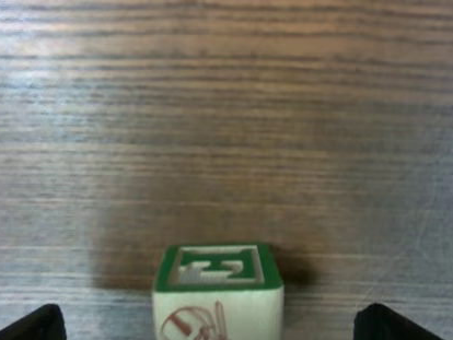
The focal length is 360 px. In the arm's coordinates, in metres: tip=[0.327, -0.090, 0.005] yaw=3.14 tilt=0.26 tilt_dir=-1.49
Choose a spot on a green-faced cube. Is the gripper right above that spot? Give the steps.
Green-faced cube: at (219, 285)
Where the gripper would land: (213, 323)
Error right in the image ~ 0.001 m
Error up in the image ~ 0.016 m
Image right, in the arm's axes = (cos(yaw), sin(yaw)) = (cos(3.14), sin(3.14)) = (-1.000, 0.002)
Image up, in the arm's axes = (-sin(yaw), cos(yaw)) = (-0.002, -1.000)
Move = error right * image right + error up * image up = 0.001 * (-1.000, 0.002) + 0.016 * (-0.002, -1.000) = (-0.001, -0.016) m
New position = tip + move = (0.327, -0.090) + (-0.001, -0.016) = (0.326, -0.106) m
Distance to move = sqrt((-0.001)**2 + (-0.016)**2) = 0.016 m
Lined up (within 0.02 m)? 0.016 < 0.02, so yes
